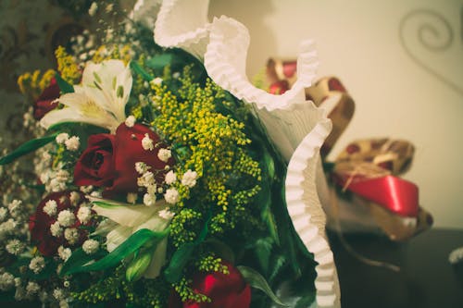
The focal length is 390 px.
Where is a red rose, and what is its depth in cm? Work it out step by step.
Location: (118, 159)
Edge pixels: (74, 173), (158, 147)
Size in pixels = √((158 − 74)² + (173 − 147)²) = 88 px
True size ≈ 6.0 cm
Depth = focal length × true size ÷ size in pixels = 390 × 6.0 ÷ 88 = 26.6 cm
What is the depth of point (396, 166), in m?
0.406
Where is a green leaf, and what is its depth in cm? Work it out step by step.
Location: (121, 251)
Edge pixels: (63, 275), (168, 228)
Size in pixels = √((168 − 63)² + (275 − 228)²) = 115 px
True size ≈ 7.3 cm
Depth = focal length × true size ÷ size in pixels = 390 × 7.3 ÷ 115 = 24.8 cm
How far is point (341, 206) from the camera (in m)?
0.427
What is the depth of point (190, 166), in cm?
27.1
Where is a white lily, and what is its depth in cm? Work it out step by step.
Location: (95, 97)
Edge pixels: (45, 128), (131, 74)
Size in pixels = √((131 − 45)² + (128 − 74)²) = 102 px
True size ≈ 7.6 cm
Depth = focal length × true size ÷ size in pixels = 390 × 7.6 ÷ 102 = 29.1 cm
